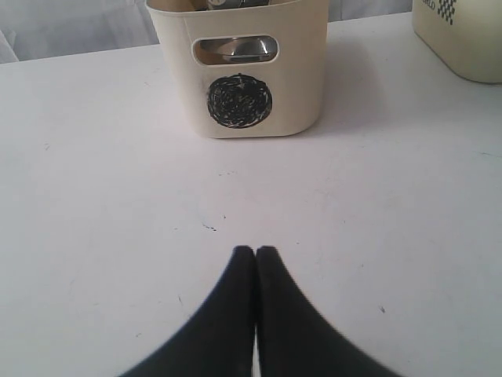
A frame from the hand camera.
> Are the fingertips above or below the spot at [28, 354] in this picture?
The fingertips appear above the spot at [28, 354] in the picture.
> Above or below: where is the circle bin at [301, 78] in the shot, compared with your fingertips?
The circle bin at [301, 78] appears above the fingertips in the shot.
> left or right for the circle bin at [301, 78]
Relative to my fingers, the circle bin is on my right.
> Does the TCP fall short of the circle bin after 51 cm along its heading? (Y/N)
N.
